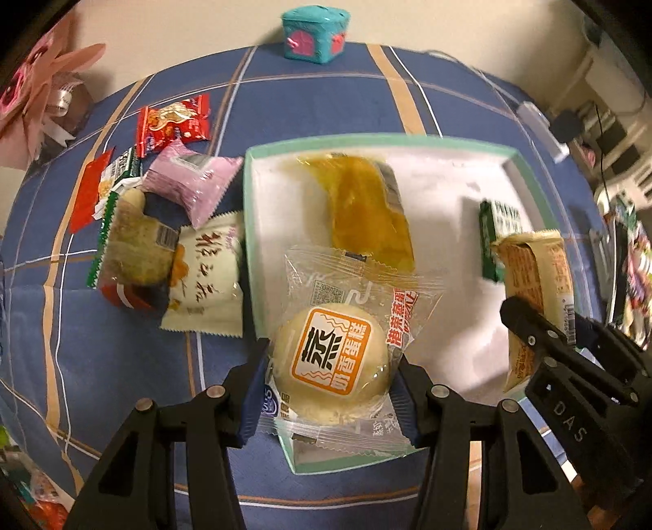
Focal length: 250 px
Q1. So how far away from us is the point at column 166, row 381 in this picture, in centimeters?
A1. Around 15.2 cm.

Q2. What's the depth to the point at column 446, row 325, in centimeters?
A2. The depth is 17.1 cm.

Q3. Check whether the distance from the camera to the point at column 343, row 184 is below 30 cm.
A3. Yes.

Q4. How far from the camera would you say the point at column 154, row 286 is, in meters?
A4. 0.158 m from the camera.

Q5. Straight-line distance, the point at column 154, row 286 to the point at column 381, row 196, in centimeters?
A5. ~17.2 cm

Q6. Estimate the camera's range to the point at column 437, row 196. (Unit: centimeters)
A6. Close to 19.9 cm.

